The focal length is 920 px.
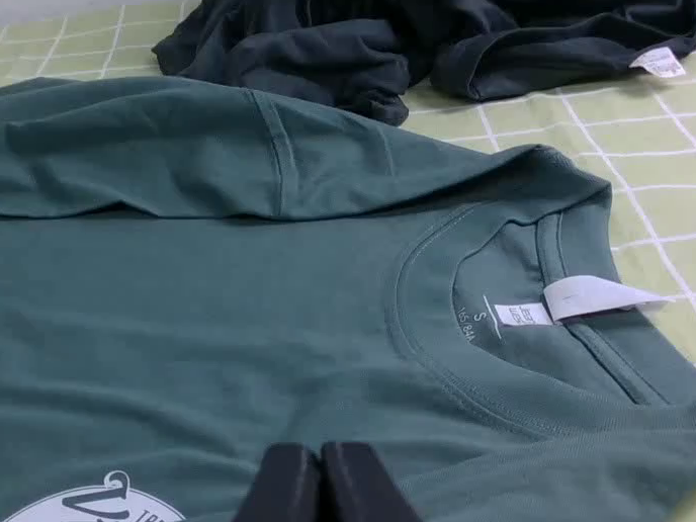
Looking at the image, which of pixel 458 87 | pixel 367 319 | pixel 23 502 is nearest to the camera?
pixel 23 502

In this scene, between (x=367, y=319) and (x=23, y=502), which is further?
(x=367, y=319)

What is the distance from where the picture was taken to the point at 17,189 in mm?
445

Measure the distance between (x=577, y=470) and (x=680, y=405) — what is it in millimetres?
50

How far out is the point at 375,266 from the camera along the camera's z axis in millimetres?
411

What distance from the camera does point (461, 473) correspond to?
0.993 feet

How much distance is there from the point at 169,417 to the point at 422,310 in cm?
11.3

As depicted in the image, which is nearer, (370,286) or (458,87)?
(370,286)

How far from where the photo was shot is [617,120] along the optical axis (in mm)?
475

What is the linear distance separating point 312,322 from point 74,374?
10.0cm

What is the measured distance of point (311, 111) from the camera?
440mm

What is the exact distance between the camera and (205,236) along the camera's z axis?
16.65 inches

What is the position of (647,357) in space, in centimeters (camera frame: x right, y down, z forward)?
(11.1, 3.6, 34.9)

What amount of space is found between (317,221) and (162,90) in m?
0.100

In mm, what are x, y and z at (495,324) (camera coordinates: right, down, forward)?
(59, 25, 371)

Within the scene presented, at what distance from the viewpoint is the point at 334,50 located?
0.473 metres

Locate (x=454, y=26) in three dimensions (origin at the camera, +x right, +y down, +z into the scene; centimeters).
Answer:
(5.5, -12.2, 48.4)

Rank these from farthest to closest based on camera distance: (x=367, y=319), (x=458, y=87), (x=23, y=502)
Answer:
(x=458, y=87) → (x=367, y=319) → (x=23, y=502)

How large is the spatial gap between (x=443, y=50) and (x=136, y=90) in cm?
16.3

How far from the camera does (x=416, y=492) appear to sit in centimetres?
29.7

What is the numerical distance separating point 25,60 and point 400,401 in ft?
1.286

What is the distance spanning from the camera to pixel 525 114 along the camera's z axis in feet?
1.574
